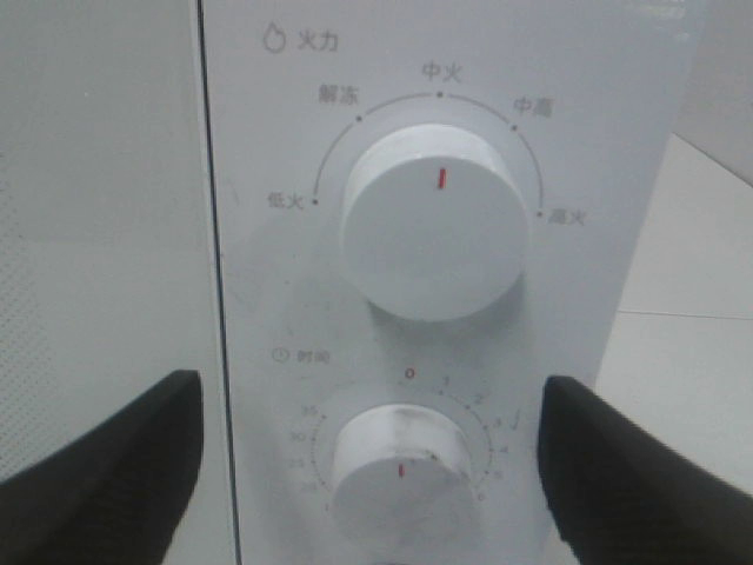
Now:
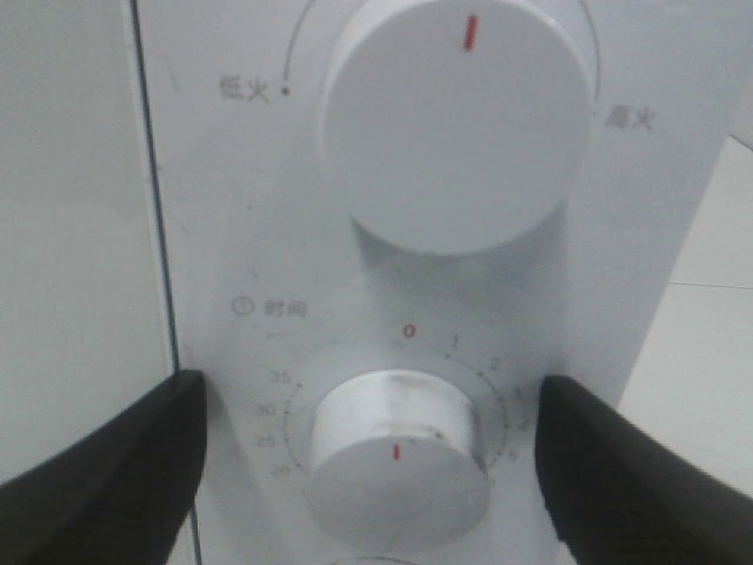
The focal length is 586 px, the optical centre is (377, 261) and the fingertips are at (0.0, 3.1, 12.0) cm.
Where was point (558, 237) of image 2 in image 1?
[522, 299]
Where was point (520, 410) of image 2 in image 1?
[502, 435]
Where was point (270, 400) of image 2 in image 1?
[300, 429]
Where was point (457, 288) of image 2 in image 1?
[445, 341]
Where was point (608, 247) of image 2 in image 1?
[561, 306]
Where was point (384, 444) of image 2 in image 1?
[391, 464]
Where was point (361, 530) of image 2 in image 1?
[374, 537]
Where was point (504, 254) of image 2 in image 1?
[480, 315]
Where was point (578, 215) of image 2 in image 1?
[535, 284]
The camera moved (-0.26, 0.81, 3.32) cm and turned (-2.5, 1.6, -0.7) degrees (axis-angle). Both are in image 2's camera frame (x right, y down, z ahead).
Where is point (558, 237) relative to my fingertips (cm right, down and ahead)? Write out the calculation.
Same point in image 1: (522, 299)
Lens distortion: small
With the camera's turn undone = (522, 299) rotated by (2.5, -1.6, 0.7) degrees = (504, 275)
Disparity in x = 504 - 558 = -54 px
Pixels from centre = 504 - 377 = 127 px
Depth = (focal length * move right - pixels from centre * move ahead) / disparity = (586 * (-0.26) - 127 * 3.32) / (-54) = (-152.36 - 421.64) / (-54) = -574 / (-54) = 10.6 cm
Right of the camera = (x - centre x) * depth / focal length = (558 - 377) * 10.6 / 586 = 3.3 cm
Down from the camera = (y - centre y) * depth / focal length = (237 - 261) * 10.6 / 586 = -0.4 cm
From the fingertips = (right, down, depth) - fingertips = (3.3, -0.4, 10.6) - (0.0, 3.1, 12.0) = (3.3, -3.5, -1.4) cm
Between the fingers? no
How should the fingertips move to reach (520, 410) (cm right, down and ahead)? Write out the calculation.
Same point in image 1: (502, 435)
Lens distortion: small
With the camera's turn undone = (502, 435) rotated by (2.5, -1.6, 0.7) degrees = (482, 408)
Disparity in x = 482 - 520 = -38 px
Pixels from centre = 482 - 377 = 105 px
Depth = (focal length * move right - pixels from centre * move ahead) / disparity = (586 * (-0.26) - 105 * 3.32) / (-38) = (-152.36 - 348.6) / (-38) = -500.96 / (-38) = 13.2 cm
Right of the camera = (x - centre x) * depth / focal length = (520 - 377) * 13.2 / 586 = 3.2 cm
Down from the camera = (y - centre y) * depth / focal length = (410 - 261) * 13.2 / 586 = 3.4 cm
From the fingertips = (right, down, depth) - fingertips = (3.2, 3.4, 13.2) - (0.0, 3.1, 12.0) = (3.2, 0.3, 1.2) cm
Between the fingers? maybe
